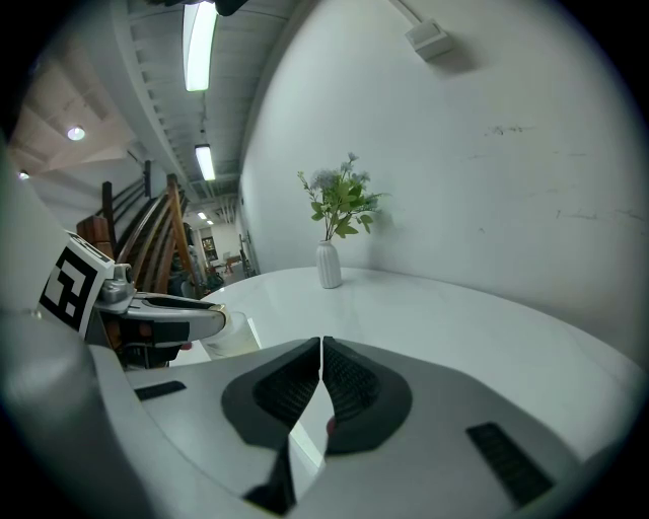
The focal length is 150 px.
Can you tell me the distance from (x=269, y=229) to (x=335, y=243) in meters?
1.088

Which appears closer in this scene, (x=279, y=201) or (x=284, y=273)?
(x=284, y=273)

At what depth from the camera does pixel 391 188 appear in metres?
0.359

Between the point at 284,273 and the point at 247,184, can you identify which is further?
the point at 247,184

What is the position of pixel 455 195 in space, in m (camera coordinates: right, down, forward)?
(0.266, -0.135, 0.241)

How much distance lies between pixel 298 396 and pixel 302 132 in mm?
884

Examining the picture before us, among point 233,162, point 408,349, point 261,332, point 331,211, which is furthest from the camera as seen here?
point 233,162

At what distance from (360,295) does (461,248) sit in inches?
9.56

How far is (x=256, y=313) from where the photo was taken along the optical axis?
1.058 feet

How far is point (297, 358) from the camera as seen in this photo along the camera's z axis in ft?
0.273

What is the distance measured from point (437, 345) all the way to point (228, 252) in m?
4.351

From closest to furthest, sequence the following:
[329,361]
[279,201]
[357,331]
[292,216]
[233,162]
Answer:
[329,361] < [357,331] < [292,216] < [279,201] < [233,162]

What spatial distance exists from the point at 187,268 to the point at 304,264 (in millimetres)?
2356

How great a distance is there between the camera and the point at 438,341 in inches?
6.50

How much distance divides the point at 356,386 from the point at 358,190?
363 mm

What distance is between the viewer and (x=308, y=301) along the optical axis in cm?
34.6

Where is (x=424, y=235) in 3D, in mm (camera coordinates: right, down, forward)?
(237, -62, 324)

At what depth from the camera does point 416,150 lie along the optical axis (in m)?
0.274

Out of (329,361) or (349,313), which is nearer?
(329,361)

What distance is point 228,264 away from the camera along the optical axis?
365.3cm

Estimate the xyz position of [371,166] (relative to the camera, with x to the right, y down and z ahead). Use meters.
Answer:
(0.135, -0.271, 0.387)

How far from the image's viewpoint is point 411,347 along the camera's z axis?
17.1 centimetres

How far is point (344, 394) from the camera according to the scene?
7.6cm
